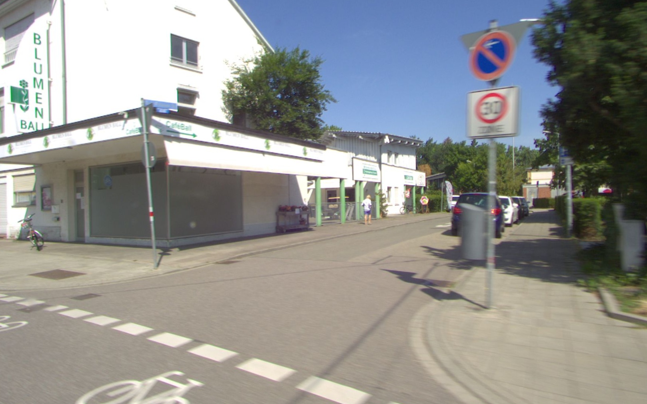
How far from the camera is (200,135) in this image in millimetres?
11235

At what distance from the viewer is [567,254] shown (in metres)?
7.72

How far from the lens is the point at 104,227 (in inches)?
546

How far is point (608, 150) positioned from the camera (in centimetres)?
499

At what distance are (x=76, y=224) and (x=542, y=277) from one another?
15565 millimetres

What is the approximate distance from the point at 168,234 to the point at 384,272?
7990 mm

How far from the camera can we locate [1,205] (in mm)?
18117

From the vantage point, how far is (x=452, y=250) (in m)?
10.9

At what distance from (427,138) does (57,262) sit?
9749 mm

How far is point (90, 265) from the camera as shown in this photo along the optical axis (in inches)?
375

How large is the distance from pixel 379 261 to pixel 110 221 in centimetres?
987

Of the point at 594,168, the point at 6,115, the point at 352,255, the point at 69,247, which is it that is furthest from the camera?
the point at 6,115

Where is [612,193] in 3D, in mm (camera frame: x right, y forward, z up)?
(4139, 5735, 123)

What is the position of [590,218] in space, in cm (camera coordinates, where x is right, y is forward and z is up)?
(406, 609, -25)

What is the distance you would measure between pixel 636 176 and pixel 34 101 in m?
18.9

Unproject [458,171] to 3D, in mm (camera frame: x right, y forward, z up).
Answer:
(20125, 59369, 4452)

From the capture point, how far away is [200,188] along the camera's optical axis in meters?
14.1

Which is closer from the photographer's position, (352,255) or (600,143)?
(600,143)

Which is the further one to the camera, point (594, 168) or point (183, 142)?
point (183, 142)

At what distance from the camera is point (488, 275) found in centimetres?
699

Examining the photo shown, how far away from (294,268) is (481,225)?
8.50 meters

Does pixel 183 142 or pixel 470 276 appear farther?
pixel 183 142

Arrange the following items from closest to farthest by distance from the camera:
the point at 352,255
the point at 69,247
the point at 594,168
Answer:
1. the point at 594,168
2. the point at 352,255
3. the point at 69,247
